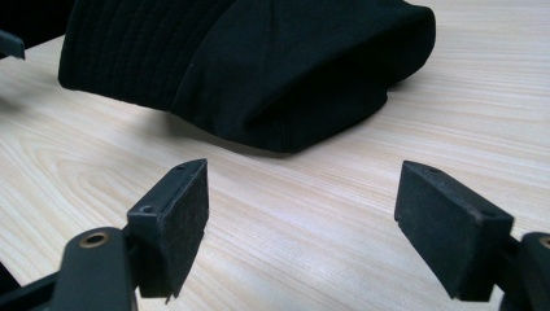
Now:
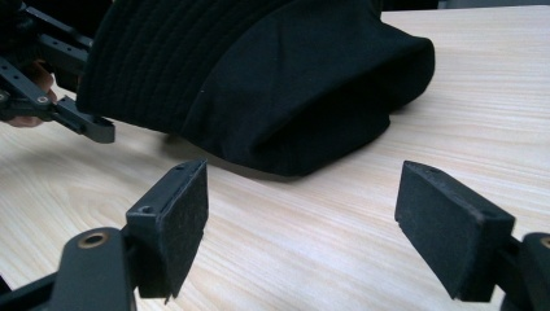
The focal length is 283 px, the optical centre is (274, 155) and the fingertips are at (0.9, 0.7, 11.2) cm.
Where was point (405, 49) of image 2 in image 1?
[404, 19]
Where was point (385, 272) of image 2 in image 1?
[382, 243]
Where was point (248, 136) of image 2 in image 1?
[240, 112]
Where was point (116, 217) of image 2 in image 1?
[106, 188]
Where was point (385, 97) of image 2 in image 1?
[383, 71]
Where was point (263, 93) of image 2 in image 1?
[255, 67]
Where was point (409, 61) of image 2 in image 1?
[408, 33]
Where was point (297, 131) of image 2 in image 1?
[293, 105]
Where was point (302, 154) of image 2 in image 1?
[297, 130]
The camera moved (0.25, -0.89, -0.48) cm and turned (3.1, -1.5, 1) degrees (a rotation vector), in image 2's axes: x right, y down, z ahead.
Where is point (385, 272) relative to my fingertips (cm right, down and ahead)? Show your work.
Same point in image 1: (382, 243)
Lens distortion: small
Corrected for the turn = (382, 243) rotated by (-3.1, 1.5, -1) degrees = (394, 259)
Parallax in y = 259 - 272 = -13 px
Pixels from centre = 259 - 155 = 104 px
Depth = (focal length × move down - pixels from centre × move ahead) / parallax = (283 × (-0.89) - 104 × (-0.48)) / (-13) = (-251.87 - (-49.92)) / (-13) = -201.95 / (-13) = 15.5 cm
Right of the camera ≈ 6.2 cm
Down from the camera ≈ 6.5 cm
Offset = (right, down, depth) - fingertips = (6.2, 6.5, 15.5) - (0.9, 0.7, 11.2) = (5.3, 5.8, 4.3) cm
Between the fingers? no
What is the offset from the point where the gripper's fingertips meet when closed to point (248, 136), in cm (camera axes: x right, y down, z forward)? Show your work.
Same point in image 1: (240, 112)
Lens distortion: small
Corrected for the turn = (240, 112) rotated by (-3.1, 1.5, -1) degrees = (247, 128)
Parallax in y = 128 - 136 = -8 px, too small to triangulate
Depth ≈ 19.4 cm
Right of the camera = (x - centre x) × depth / focal length = (248 - 274) × 19.4 / 283 = -1.8 cm
Down from the camera = (y - centre y) × depth / focal length = (136 - 155) × 19.4 / 283 = -1.3 cm
Offset = (right, down, depth) - fingertips = (-1.8, -1.3, 19.4) - (0.9, 0.7, 11.2) = (-2.7, -2.0, 8.2) cm
Between the fingers? no
